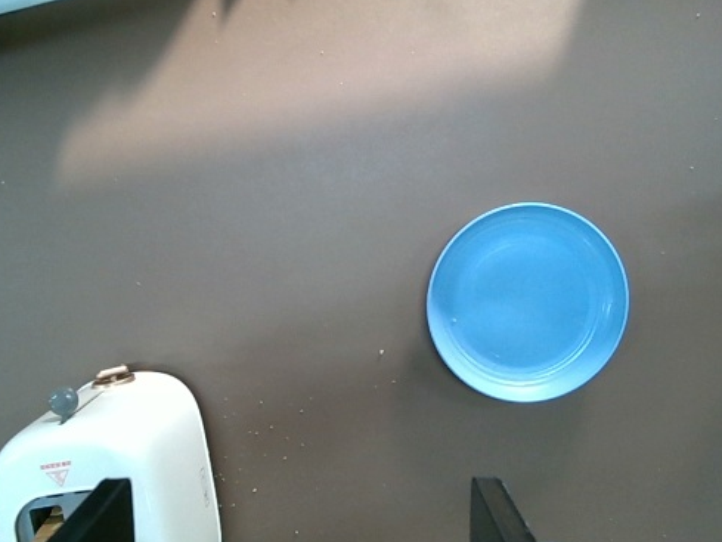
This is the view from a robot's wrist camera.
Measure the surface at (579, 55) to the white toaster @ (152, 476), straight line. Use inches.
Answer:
About 21.6 in.
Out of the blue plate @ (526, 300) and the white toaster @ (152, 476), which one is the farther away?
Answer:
Looks like the blue plate.
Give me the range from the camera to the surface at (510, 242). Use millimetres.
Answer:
Approximately 577 mm.
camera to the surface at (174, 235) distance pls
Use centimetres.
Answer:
I'd say 57.2 cm.
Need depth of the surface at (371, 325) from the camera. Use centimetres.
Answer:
Around 58.7 cm.
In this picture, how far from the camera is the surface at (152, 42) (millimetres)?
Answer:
Maybe 557 mm.
